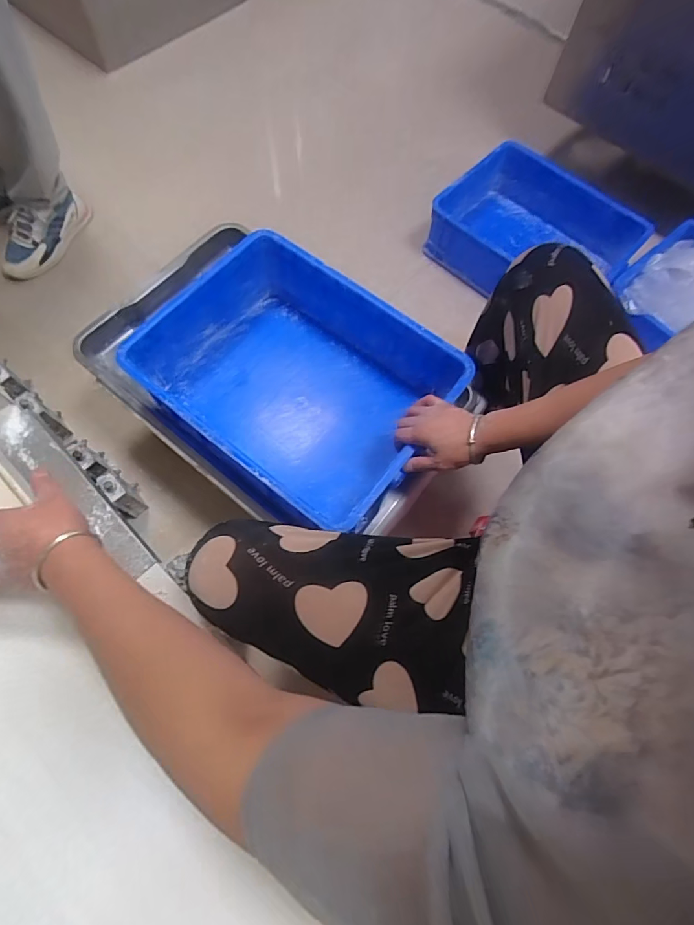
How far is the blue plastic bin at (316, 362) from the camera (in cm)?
70.8
